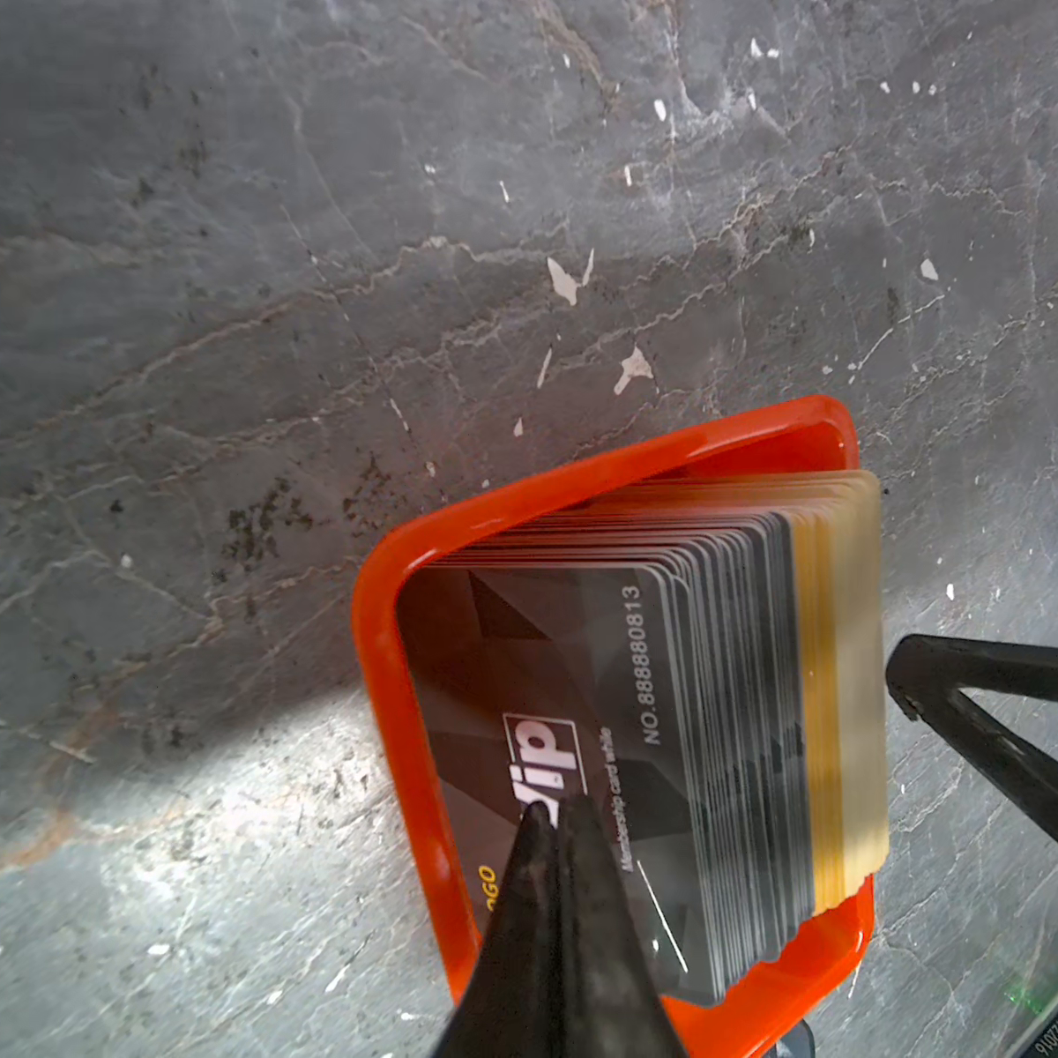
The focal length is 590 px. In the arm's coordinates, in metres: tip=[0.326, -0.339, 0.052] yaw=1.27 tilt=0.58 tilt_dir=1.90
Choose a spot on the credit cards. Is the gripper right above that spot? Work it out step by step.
Credit cards: pixel (680, 733)
Where the gripper would land: (504, 771)
Offset right in the picture ~ 0.021 m
Offset up in the picture ~ 0.015 m
Picture right, in the arm's axes = (cos(yaw), sin(yaw)) = (cos(1.27), sin(1.27)) = (0.296, 0.955)
Picture up, in the arm's axes = (-sin(yaw), cos(yaw)) = (-0.955, 0.296)
Move = offset right * picture right + offset up * picture up = 0.021 * (0.296, 0.955) + 0.015 * (-0.955, 0.296) = (-0.008, 0.024) m
Goal = tip + move = (0.326, -0.339) + (-0.008, 0.024) = (0.318, -0.315) m
Length of the move = sqrt((-0.008)**2 + 0.024**2) = 0.025 m
Lined up (within 0.02 m)? 0.025 >= 0.02, so no
